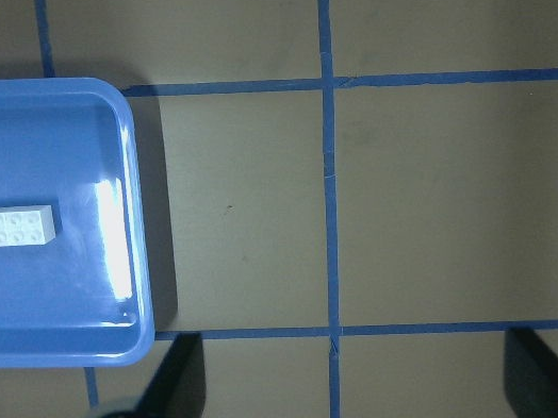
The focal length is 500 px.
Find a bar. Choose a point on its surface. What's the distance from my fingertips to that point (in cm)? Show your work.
Where the fingertips would meet: pixel (350, 340), depth ≈ 16.0 cm
Bar: pixel (11, 227), depth ≈ 44.3 cm
Forward = object depth - fingertip depth = 44.3 - 16.0 = 28.3 cm
Right of the fingertips ≈ -28.4 cm
Down from the fingertips ≈ 0.0 cm
Total distance = √(forward² + right² + down²) = √(28.3² + (-28.4)² + 0.0²) = 40.1 cm
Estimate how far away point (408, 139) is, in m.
0.446
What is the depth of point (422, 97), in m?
0.439
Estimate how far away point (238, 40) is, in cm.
43.0
